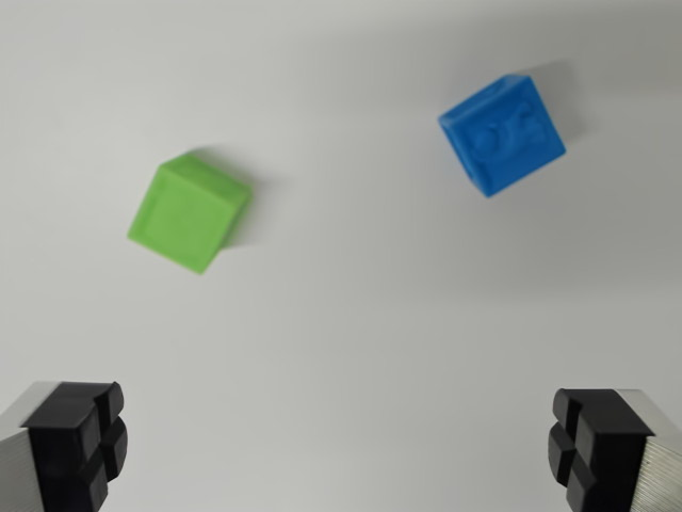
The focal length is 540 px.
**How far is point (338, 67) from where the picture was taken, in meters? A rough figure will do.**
0.37

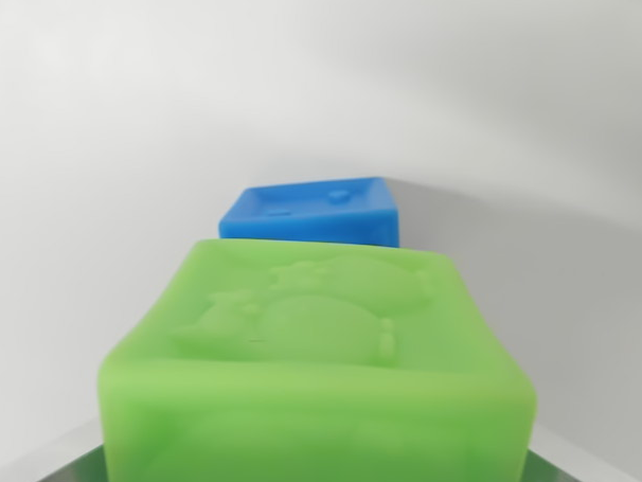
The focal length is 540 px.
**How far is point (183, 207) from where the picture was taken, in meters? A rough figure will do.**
0.21

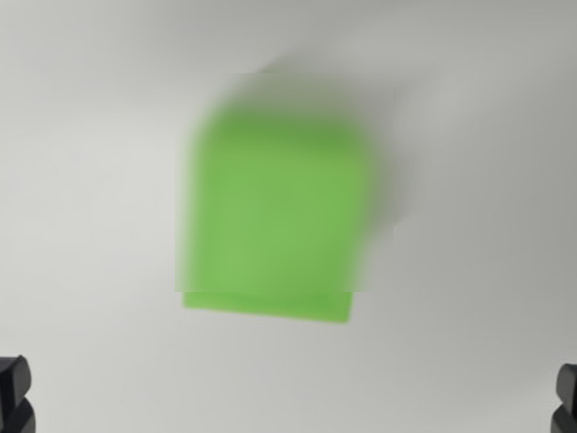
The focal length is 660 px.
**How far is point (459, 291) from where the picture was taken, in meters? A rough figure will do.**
0.27

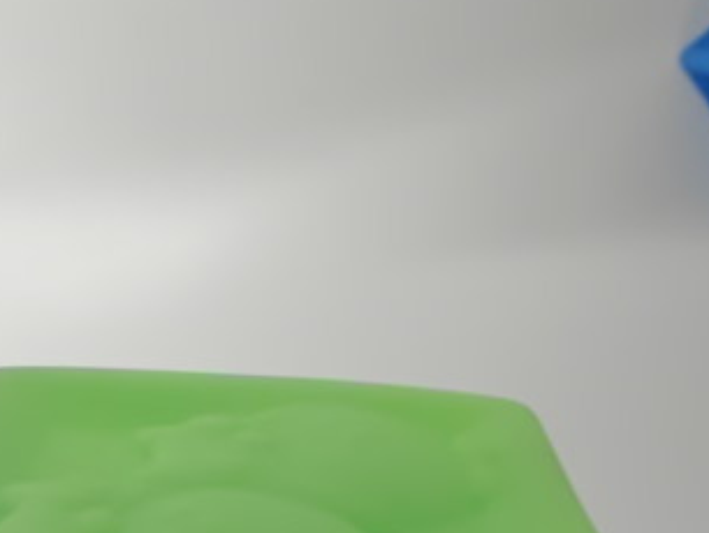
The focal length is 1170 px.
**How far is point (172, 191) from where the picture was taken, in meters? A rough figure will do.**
0.27

